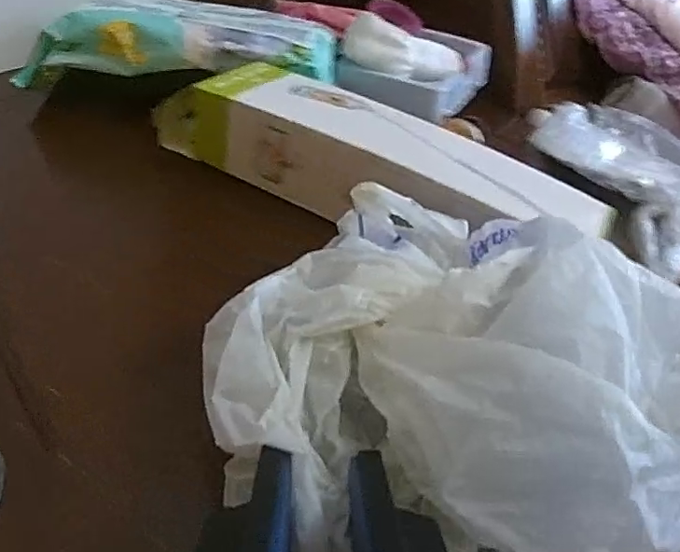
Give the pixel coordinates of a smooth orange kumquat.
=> no smooth orange kumquat in view
Give the pixel coordinates of a crumpled white plastic bag.
=> (534, 390)
